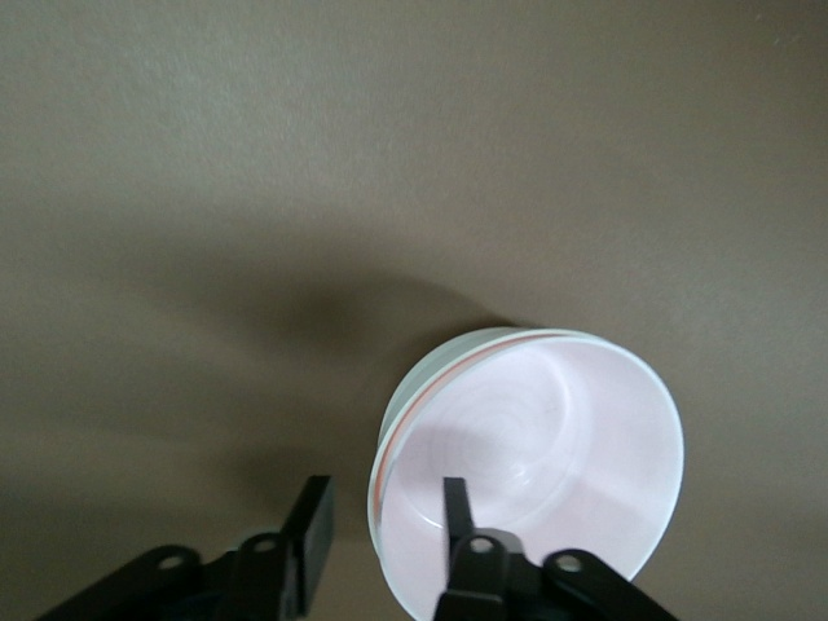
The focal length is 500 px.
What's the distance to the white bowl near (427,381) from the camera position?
Around 172 mm
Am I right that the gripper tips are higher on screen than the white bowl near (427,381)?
No
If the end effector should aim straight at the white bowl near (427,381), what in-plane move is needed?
14 mm right, 39 mm up
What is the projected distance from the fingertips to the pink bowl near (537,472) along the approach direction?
Around 62 mm
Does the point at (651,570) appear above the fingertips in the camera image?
No
